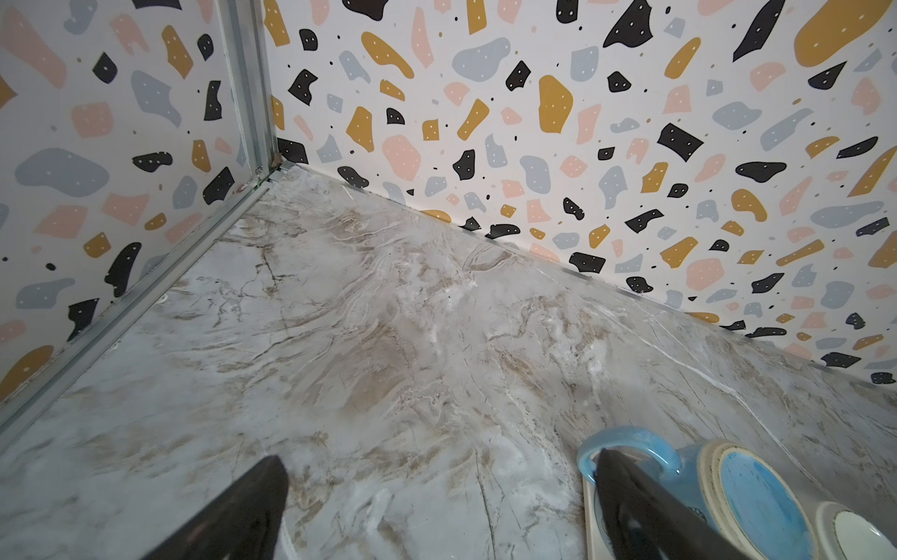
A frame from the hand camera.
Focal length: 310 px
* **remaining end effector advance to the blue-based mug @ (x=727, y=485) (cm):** 7.1
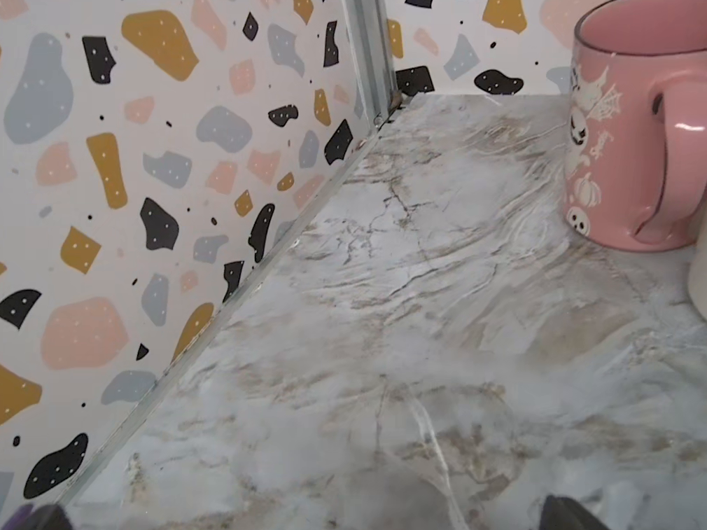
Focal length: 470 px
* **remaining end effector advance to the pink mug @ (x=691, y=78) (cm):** 15.9
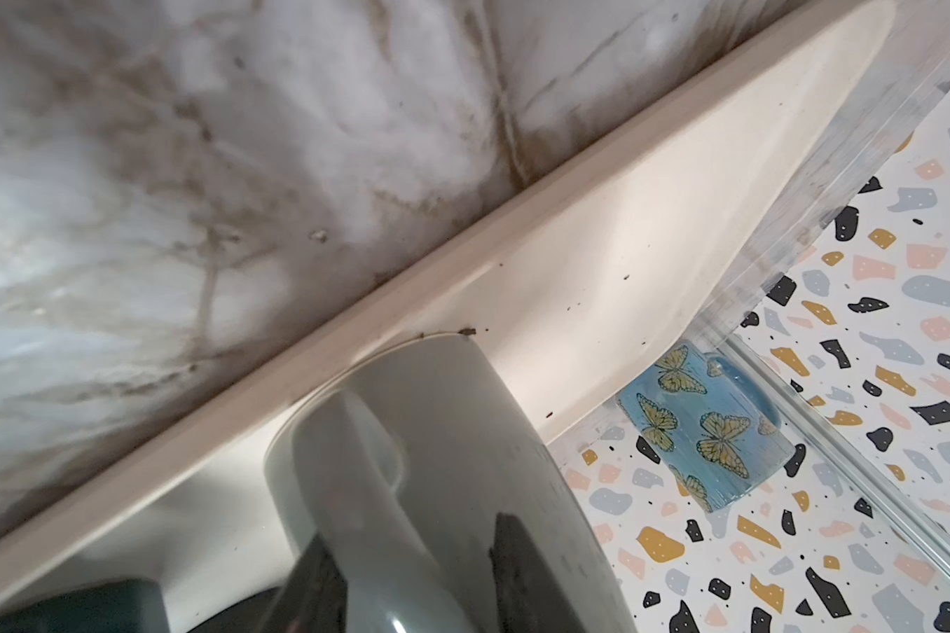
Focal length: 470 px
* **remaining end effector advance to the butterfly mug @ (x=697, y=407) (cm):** 23.1
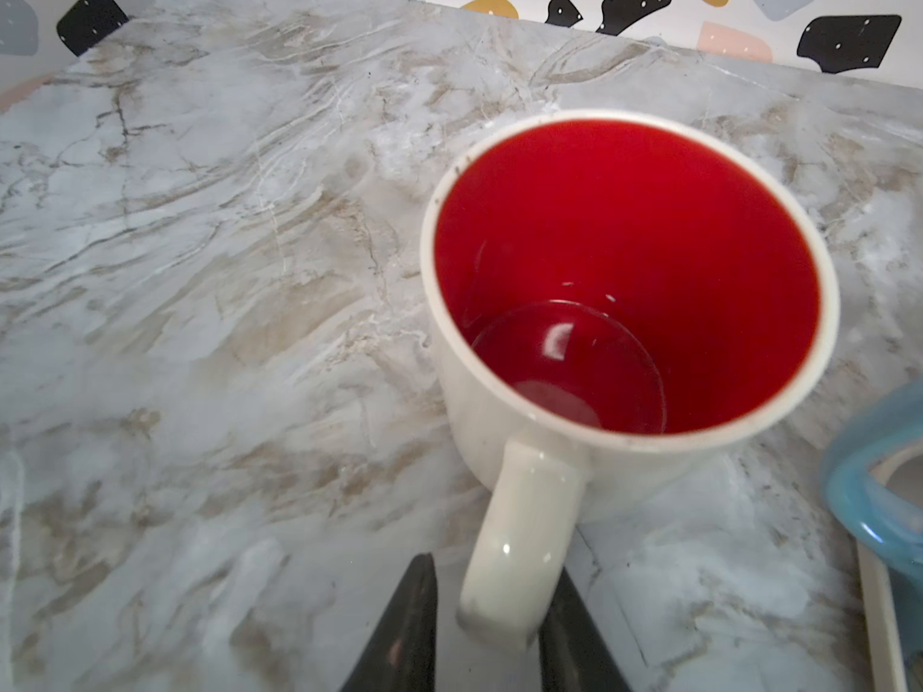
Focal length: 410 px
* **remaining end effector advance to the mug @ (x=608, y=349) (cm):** 6.8
